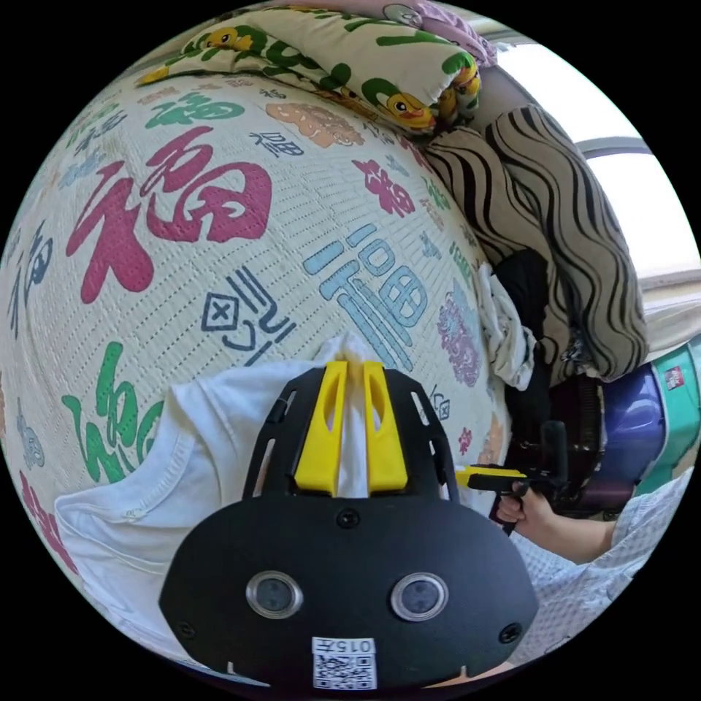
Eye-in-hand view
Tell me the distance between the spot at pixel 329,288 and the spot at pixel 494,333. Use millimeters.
382 mm
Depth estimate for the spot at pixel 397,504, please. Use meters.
0.048 m
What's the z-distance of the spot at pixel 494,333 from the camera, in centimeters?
38.2 cm
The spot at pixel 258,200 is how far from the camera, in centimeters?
15.1 cm
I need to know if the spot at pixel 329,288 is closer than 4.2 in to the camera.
nope
